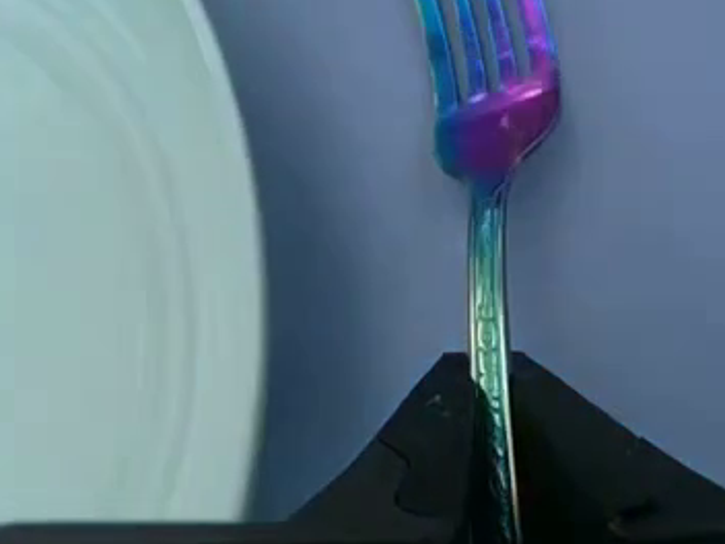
Along the viewing direction, how far away is pixel (464, 23)?
12.7 cm
I need to know: is pixel (682, 250) over 6 cm from the camera?
yes
How far is pixel (608, 442) from pixel (58, 328)?
12.0 cm
